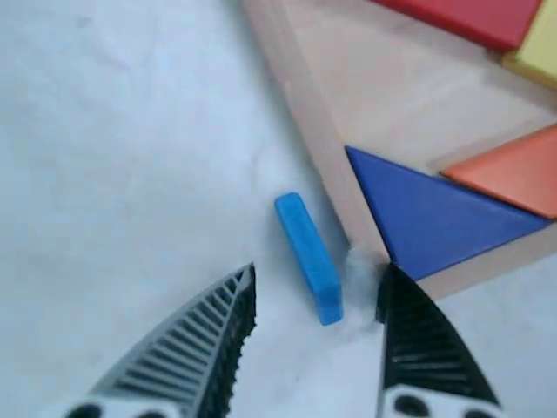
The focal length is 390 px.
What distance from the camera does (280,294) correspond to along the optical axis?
0.443 ft

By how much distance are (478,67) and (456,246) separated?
53mm

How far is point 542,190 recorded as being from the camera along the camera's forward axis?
0.117 m

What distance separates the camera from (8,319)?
138 mm

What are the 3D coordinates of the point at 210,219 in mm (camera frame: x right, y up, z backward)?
(-22, -4, -129)

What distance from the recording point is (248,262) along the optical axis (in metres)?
0.132

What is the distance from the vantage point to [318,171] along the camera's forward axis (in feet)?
0.400

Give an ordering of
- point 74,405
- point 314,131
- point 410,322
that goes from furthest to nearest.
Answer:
point 314,131 → point 410,322 → point 74,405

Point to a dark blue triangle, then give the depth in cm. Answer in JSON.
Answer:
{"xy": [435, 219], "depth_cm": 12.1}

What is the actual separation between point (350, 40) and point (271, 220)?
5.9 cm

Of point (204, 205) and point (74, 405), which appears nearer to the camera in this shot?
point (74, 405)

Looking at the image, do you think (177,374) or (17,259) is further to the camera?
(17,259)

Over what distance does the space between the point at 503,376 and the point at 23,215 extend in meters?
0.174

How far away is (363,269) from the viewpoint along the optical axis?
0.128 metres

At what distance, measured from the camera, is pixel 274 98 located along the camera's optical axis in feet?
0.396

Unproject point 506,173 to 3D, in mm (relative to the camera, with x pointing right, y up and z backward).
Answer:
(67, 10, -116)

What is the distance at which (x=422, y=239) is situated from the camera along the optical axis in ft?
0.401

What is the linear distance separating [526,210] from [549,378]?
0.221 feet
